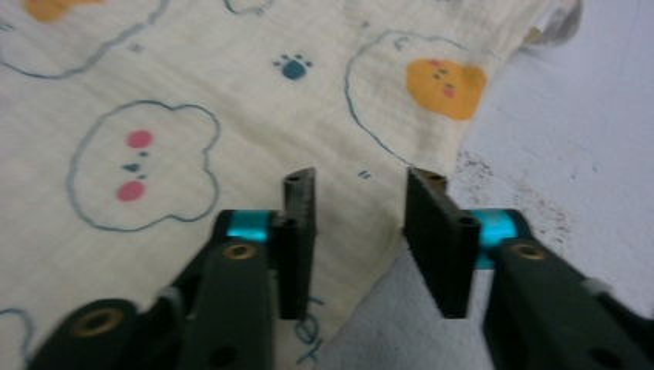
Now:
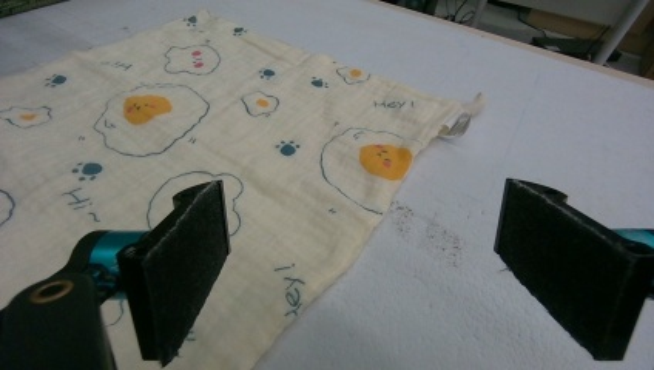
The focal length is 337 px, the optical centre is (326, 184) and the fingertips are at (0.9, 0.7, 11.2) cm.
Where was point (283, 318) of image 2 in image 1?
[295, 367]
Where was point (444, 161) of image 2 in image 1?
[530, 85]
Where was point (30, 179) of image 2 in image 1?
out of view
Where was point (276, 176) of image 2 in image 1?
[275, 113]
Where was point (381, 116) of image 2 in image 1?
[431, 13]
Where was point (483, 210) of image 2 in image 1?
[595, 165]
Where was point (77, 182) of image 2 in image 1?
out of view
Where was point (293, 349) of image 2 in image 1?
out of view
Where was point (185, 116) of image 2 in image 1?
[127, 12]
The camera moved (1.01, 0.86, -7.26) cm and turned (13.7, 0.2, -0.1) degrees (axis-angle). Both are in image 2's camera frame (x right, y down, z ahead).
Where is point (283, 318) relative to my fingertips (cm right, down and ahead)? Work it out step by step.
In image 1: (295, 367)
Lens distortion: small
With the camera's turn undone = (295, 367) rotated by (-13.7, -0.2, 0.1) degrees = (287, 490)
Disparity in y = 490 - 318 = 172 px
Pixels from centre = 490 - 184 = 306 px
Depth = (focal length * move down - pixels from centre * move ahead) / disparity = (337 * 0.86 - 306 * (-7.26)) / 172 = (289.82 - (-2221.56)) / 172 = 2511.38 / 172 = 14.6 cm
Right of the camera = (x - centre x) * depth / focal length = (283 - 326) * 14.6 / 337 = -1.9 cm
Down from the camera = (y - centre y) * depth / focal length = (318 - 184) * 14.6 / 337 = 5.8 cm
From the fingertips = (right, down, depth) - fingertips = (-1.9, 5.8, 14.6) - (0.9, 0.7, 11.2) = (-2.8, 5.1, 3.4) cm
Between the fingers? no
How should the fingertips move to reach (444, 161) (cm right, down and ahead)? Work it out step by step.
In image 1: (530, 85)
Lens distortion: small
With the camera's turn undone = (530, 85) rotated by (-13.7, -0.2, 0.1) degrees = (521, 169)
Disparity in x = 521 - 444 = 77 px
Pixels from centre = 521 - 326 = 195 px
Depth = (focal length * move right - pixels from centre * move ahead) / disparity = (337 * 1.01 - 195 * (-7.26)) / 77 = (340.37 - (-1415.7)) / 77 = 1756.07 / 77 = 22.8 cm
Right of the camera = (x - centre x) * depth / focal length = (444 - 326) * 22.8 / 337 = 8.0 cm
Down from the camera = (y - centre y) * depth / focal length = (161 - 184) * 22.8 / 337 = -1.6 cm
From the fingertips = (right, down, depth) - fingertips = (8.0, -1.6, 22.8) - (0.9, 0.7, 11.2) = (7.1, -2.3, 11.6) cm
Between the fingers? no
